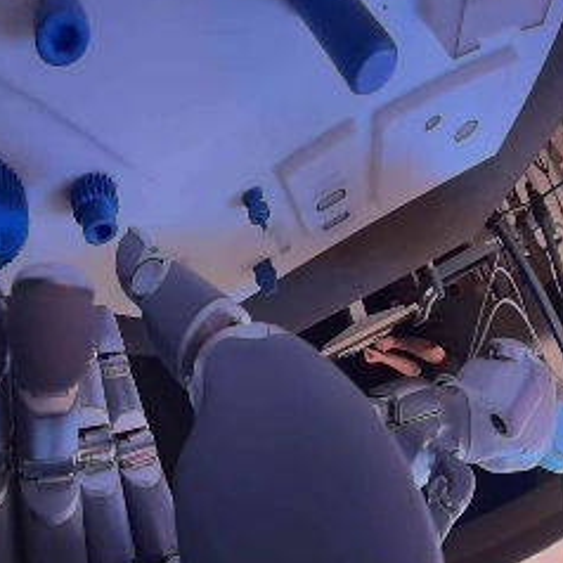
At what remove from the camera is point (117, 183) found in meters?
0.14

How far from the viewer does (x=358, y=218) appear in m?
0.30

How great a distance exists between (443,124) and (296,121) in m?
0.12

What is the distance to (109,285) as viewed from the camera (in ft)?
0.65

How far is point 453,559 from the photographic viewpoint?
2148mm

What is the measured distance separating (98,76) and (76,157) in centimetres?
3.6

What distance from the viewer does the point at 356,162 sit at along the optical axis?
0.22 meters

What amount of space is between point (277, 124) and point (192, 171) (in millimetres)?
47

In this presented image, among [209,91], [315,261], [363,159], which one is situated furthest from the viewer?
[315,261]

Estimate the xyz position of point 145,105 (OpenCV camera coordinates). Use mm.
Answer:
(-47, -56, 110)

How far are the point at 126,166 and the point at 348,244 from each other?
286mm

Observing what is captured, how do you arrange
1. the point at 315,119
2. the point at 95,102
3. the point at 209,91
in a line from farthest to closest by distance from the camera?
the point at 315,119 → the point at 209,91 → the point at 95,102

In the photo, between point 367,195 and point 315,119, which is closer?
point 315,119

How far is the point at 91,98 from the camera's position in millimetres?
93

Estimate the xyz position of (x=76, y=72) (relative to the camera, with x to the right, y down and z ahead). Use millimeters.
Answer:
(-59, -58, 82)

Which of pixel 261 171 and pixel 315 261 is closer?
pixel 261 171

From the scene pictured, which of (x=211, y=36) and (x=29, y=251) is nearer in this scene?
(x=211, y=36)

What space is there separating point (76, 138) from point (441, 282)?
1.49 metres

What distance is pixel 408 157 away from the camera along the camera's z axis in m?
0.24

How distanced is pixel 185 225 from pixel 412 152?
170 millimetres

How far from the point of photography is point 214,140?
5.84 inches

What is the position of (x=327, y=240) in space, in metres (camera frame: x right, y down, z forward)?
(0.045, -0.032, 0.316)

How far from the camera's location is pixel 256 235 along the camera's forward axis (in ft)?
0.83
